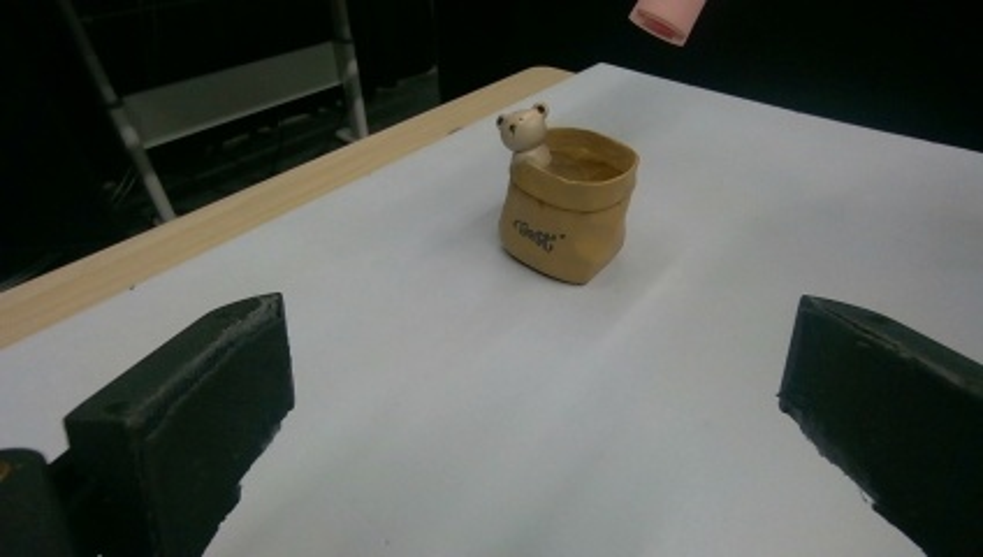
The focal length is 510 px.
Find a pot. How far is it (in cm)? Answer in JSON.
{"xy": [569, 214], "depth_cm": 29.8}
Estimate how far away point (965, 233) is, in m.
0.388
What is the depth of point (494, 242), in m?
0.372
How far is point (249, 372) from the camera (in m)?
0.073
